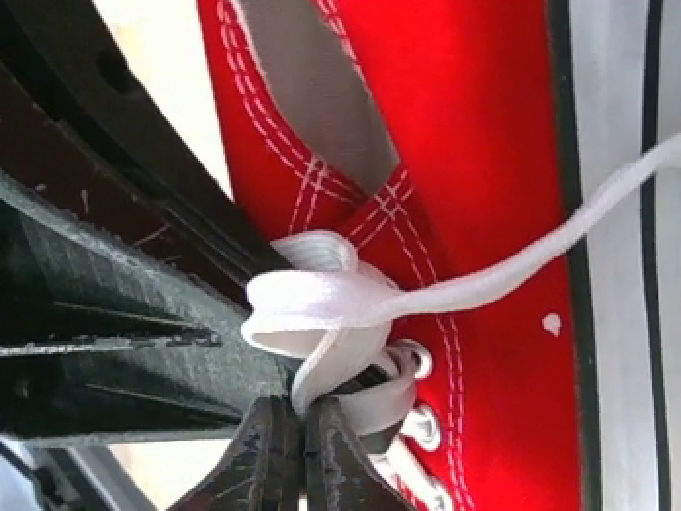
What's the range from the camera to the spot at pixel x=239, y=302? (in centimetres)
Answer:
14.2
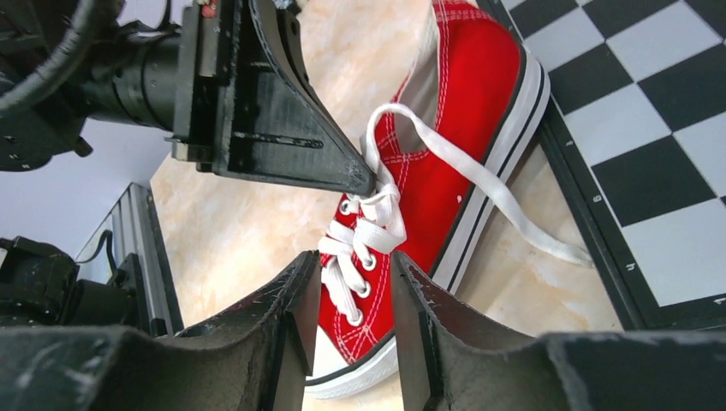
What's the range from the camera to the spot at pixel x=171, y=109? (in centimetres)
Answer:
20.6
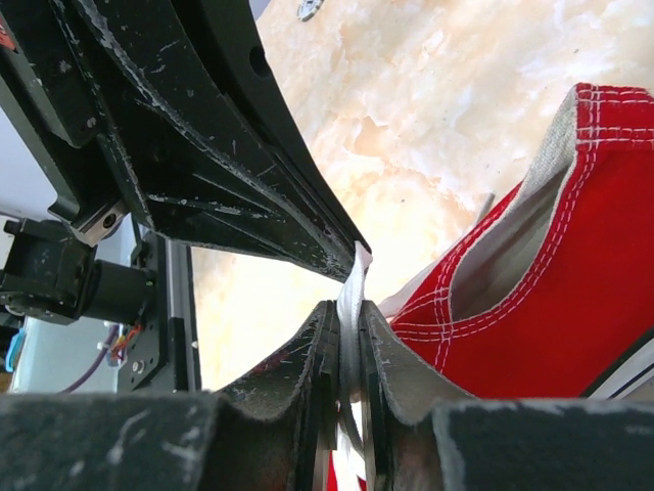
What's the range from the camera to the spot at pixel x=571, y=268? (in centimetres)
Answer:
13.0
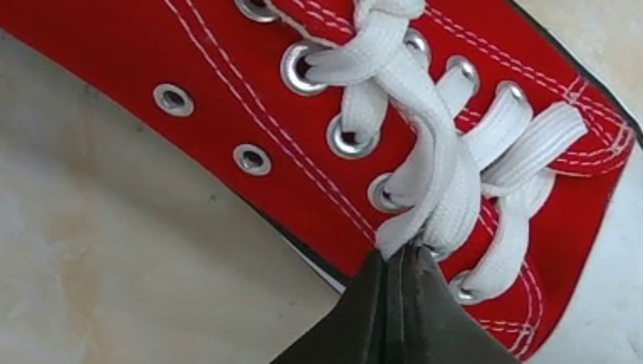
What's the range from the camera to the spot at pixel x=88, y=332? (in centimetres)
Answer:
19.0
